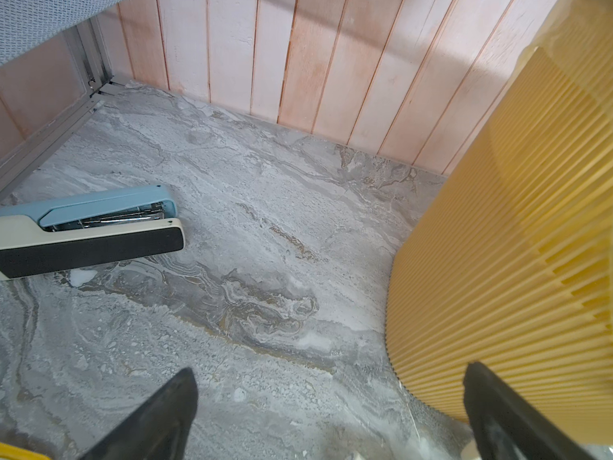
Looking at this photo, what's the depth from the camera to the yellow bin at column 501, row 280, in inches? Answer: 6.2 in
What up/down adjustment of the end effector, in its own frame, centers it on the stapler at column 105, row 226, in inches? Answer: down by 1.0 in
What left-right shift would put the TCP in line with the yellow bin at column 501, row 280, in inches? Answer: right by 4.0 in
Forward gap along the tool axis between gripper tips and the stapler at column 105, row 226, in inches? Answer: 6.6 in
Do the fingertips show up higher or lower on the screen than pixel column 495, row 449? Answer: higher
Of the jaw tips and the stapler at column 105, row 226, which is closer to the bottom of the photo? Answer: the jaw tips
